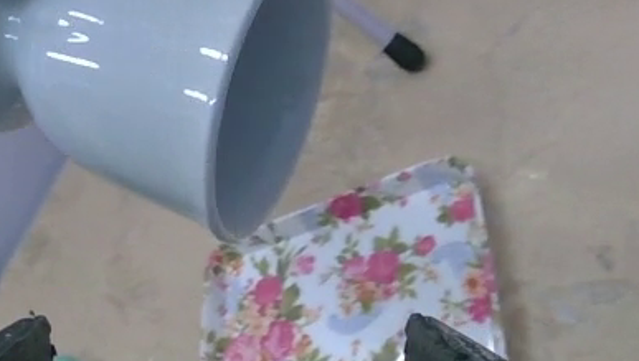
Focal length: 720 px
Checking: how far is the mug near (152, 86) from the floral tray near (350, 307)?

305 millimetres

Give the depth of the point at (134, 229) relative to the camera.

630 millimetres

Between the floral tray near (350, 307) and the mug near (152, 86), what's closest to the camera?

The mug

quick q: the point at (91, 40) farther from cam than the point at (572, 4)?

No

From this vantage point, how far off is the point at (600, 116)?

422 millimetres

Of the two, the point at (149, 61) and the point at (393, 99), which is closest to the camera?

The point at (149, 61)

